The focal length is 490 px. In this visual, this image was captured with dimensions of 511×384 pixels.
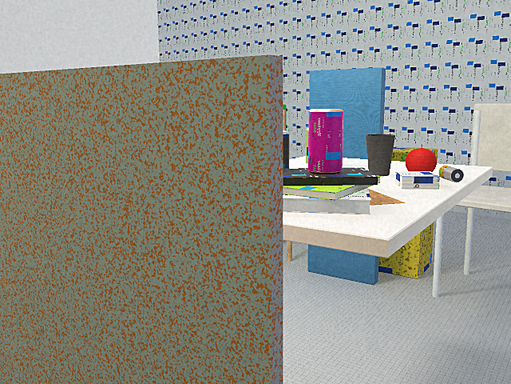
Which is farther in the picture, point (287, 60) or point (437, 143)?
point (287, 60)

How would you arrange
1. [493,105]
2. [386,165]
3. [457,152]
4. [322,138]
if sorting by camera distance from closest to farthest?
[322,138], [386,165], [493,105], [457,152]

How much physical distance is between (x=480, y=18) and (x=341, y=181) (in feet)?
10.678

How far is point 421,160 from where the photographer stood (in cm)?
121.9

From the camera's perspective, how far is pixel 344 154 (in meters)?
2.341

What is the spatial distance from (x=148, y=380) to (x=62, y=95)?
1.062 feet

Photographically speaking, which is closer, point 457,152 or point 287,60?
point 457,152

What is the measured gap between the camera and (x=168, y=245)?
0.483m

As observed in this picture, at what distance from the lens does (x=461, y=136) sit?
3.750 metres

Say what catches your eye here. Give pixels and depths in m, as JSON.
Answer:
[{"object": "book", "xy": [328, 179], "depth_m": 0.904}, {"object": "cup", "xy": [379, 153], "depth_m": 1.246}]

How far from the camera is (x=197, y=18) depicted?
18.163 ft

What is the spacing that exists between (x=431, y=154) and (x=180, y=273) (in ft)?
3.016

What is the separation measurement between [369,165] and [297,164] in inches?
11.33

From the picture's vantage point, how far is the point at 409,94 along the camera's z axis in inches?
156.73

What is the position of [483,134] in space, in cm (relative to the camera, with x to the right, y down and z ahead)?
(108.7, -27.6, 235.0)

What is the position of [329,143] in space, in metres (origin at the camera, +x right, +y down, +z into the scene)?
(0.138, -0.090, 0.920)

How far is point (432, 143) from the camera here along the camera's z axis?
3914mm

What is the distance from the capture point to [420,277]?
2467 mm
